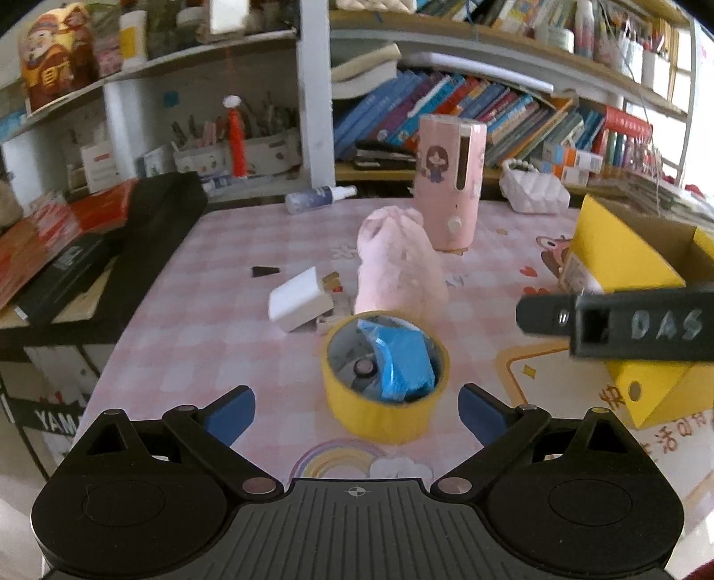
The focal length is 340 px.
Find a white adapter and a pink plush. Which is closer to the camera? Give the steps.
White adapter: pixel (301, 304), depth ≈ 27.9 cm
Pink plush: pixel (397, 268), depth ≈ 25.2 cm
Depths: 25.2 < 27.9
Closer: pink plush
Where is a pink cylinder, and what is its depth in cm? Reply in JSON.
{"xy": [451, 183], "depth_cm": 35.5}
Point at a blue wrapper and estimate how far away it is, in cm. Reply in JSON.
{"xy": [400, 362], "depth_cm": 19.0}
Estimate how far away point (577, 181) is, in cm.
58.6
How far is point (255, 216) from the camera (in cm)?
50.5
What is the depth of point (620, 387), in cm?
22.8
